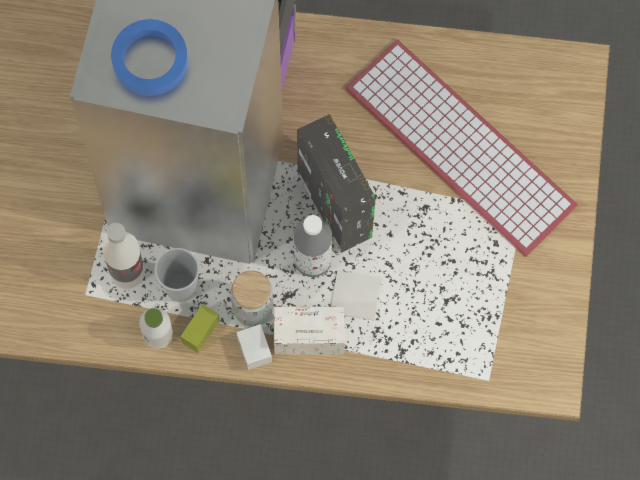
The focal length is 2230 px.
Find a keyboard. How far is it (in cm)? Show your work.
Position in the image: (461, 148)
Edges: (371, 63), (551, 230)
Apparent span = sqrt((551 - 371)**2 + (230 - 63)**2) = 246 px
True span ~ 43.3 cm
Depth = focal length * true span / apparent span = 2230 * 43.3 / 246 = 392.5 cm
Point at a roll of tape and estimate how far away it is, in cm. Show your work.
Position in the image: (145, 31)
Edges: (111, 57), (187, 57)
Apparent span = 187 - 111 = 76 px
True span ~ 10.9 cm
Depth = focal length * true span / apparent span = 2230 * 10.9 / 76 = 319.8 cm
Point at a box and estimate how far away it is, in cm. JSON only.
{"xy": [335, 183], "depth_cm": 362.7}
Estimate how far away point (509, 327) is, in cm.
378.7
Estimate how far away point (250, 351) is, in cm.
373.1
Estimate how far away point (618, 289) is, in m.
4.647
